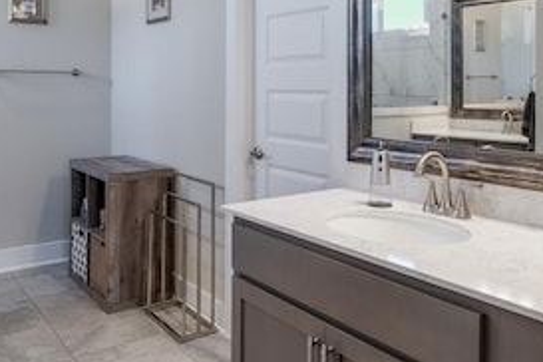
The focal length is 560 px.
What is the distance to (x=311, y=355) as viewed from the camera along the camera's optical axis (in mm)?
1391

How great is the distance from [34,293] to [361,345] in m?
2.55

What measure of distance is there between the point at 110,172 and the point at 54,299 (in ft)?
2.57

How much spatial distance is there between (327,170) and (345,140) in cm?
21

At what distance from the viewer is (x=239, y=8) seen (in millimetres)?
2413

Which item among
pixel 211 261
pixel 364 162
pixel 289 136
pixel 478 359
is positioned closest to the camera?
pixel 478 359

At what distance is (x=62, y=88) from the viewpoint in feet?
11.9

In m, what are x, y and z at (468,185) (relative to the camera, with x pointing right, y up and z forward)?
(0.55, -0.01, 1.58)

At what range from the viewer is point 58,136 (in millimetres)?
3674

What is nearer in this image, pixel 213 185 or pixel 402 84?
pixel 402 84

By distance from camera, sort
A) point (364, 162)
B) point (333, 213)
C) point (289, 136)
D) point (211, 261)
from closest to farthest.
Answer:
point (333, 213), point (364, 162), point (289, 136), point (211, 261)

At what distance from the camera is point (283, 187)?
2.39 m

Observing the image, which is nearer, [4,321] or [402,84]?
[402,84]

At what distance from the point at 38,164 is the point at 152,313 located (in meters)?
1.34

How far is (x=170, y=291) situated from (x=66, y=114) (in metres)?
1.39

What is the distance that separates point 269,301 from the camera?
5.03ft

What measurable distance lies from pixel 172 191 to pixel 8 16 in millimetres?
1549

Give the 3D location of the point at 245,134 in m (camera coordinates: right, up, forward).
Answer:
(-0.12, 0.22, 2.52)

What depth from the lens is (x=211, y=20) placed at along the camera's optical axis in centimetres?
264

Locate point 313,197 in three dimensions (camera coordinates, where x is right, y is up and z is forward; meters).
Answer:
(0.13, -0.04, 1.80)

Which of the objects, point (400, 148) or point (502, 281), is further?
point (400, 148)

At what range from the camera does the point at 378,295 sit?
1.20 m

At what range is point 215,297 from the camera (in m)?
2.84
